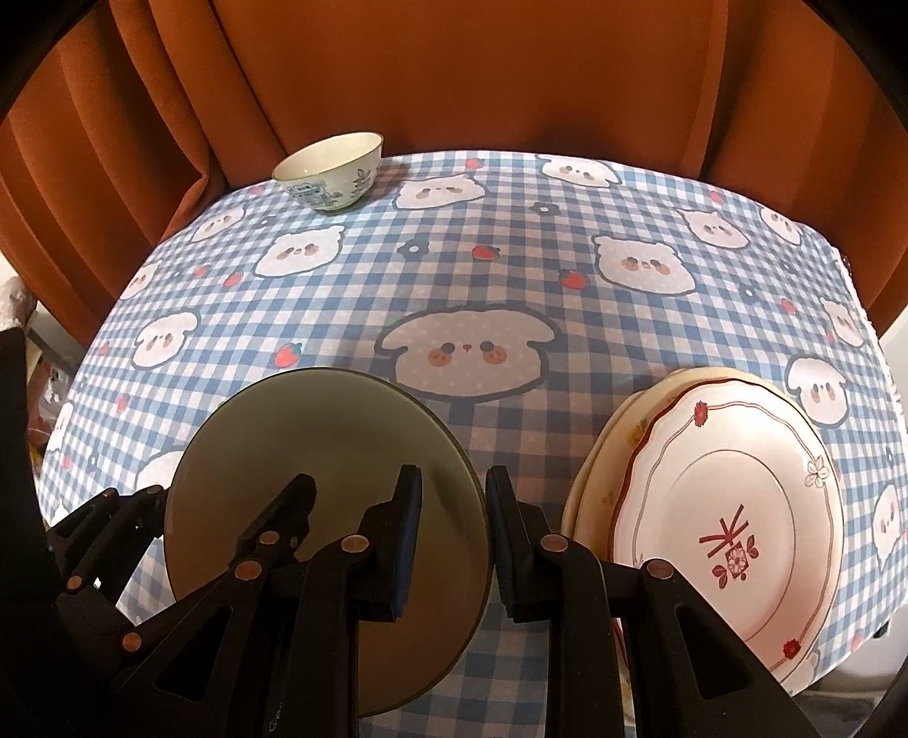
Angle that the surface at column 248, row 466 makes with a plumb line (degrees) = 31
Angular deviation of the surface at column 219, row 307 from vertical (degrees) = 90
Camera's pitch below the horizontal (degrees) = 57
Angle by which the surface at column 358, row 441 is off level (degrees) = 52
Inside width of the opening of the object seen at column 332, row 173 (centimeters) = 11.5
